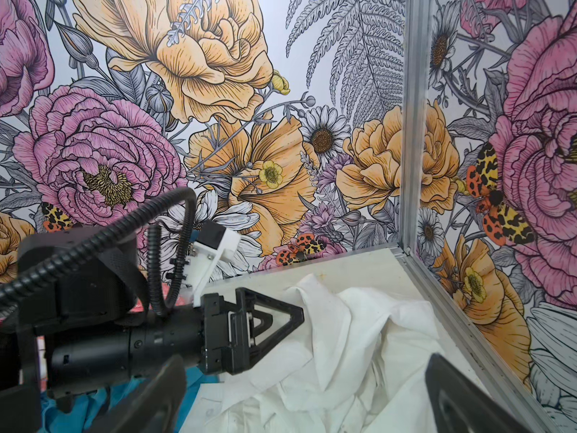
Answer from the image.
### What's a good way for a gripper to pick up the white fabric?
Pinch a raised fold and lift gently.

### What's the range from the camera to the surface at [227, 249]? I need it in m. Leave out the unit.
0.280

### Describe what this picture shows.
A black robot arm with a gripper reaches over a pale surface with crumpled white and blue fabric, in a corner with walls covered in a large floral print.

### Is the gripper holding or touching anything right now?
The jaws at the bottom edge of the view don't appear to be holding anything.

